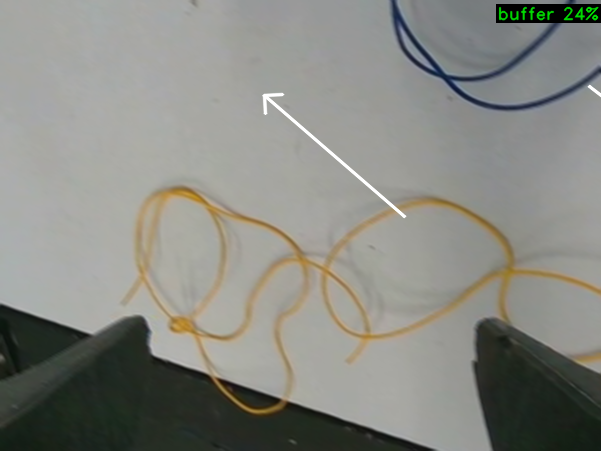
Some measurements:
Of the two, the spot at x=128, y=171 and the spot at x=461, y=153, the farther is the spot at x=128, y=171.
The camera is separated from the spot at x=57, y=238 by 17 in.
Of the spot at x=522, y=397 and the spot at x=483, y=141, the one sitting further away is the spot at x=483, y=141.
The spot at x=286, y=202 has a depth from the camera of 13 in.
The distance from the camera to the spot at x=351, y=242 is 13 in.
